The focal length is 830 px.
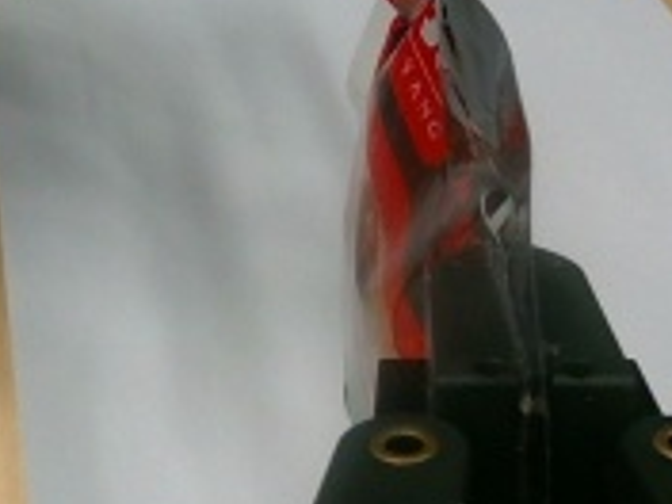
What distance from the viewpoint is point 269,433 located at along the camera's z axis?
38.1 centimetres

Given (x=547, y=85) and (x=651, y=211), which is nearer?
(x=651, y=211)

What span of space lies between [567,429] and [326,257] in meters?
0.371

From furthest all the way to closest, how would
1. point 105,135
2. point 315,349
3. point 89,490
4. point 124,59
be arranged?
point 124,59 > point 105,135 > point 315,349 > point 89,490

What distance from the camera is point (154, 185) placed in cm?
47.0

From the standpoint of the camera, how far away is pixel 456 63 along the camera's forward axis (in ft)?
0.403

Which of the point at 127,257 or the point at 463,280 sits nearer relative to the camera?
the point at 463,280

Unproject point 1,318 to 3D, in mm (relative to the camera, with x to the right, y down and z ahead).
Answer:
(-164, 34, 428)

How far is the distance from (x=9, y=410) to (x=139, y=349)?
0.064 metres

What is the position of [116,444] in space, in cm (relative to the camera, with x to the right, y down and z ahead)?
(-9.5, 8.5, 37.1)

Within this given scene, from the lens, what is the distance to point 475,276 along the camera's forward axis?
0.338 ft

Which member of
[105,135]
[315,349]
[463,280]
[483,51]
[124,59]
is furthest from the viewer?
[124,59]

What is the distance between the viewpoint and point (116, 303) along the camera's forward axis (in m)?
0.419

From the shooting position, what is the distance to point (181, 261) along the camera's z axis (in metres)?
0.439

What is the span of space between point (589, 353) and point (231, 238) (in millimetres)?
376

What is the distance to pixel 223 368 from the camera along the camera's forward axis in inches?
15.76

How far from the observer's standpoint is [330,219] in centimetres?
46.9

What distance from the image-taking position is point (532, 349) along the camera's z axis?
86mm

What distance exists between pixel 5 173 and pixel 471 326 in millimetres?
423

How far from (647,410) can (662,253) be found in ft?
1.405

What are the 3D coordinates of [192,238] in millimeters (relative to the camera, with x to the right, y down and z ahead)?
(-74, -7, 450)

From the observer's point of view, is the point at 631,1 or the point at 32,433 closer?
the point at 32,433
